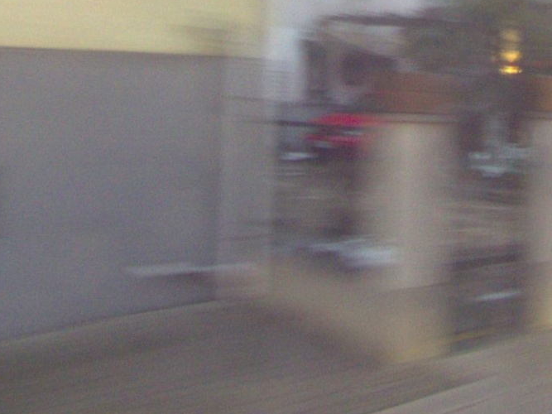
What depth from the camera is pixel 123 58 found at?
4.96 meters

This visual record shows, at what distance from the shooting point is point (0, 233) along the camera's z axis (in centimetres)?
463

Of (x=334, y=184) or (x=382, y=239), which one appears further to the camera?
(x=382, y=239)

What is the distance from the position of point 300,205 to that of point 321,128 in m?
0.51

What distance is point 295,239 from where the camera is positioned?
26.0 feet

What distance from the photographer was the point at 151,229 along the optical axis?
16.9 ft

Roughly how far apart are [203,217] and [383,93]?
1577 mm

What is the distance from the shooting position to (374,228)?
29.0ft

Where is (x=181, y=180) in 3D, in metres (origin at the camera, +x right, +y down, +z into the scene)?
(-0.59, -0.17, 5.29)

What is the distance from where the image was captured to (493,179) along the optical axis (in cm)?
488

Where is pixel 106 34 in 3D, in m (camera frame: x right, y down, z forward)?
(-1.01, -1.00, 4.96)

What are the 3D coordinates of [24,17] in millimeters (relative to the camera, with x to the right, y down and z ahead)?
(-1398, -1028, 4675)

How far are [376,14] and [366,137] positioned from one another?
39.9ft

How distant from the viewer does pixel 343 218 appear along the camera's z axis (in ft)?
16.1

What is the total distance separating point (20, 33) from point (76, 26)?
13.3 inches

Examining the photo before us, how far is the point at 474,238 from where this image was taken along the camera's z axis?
860cm

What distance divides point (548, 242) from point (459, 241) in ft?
3.02

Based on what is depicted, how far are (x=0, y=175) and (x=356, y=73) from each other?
47.0 ft

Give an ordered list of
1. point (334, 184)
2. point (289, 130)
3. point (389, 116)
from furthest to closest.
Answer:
point (289, 130), point (334, 184), point (389, 116)

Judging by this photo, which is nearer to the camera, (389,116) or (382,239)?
(389,116)

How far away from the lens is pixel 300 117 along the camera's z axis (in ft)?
17.6

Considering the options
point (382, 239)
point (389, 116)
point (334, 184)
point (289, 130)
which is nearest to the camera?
point (389, 116)
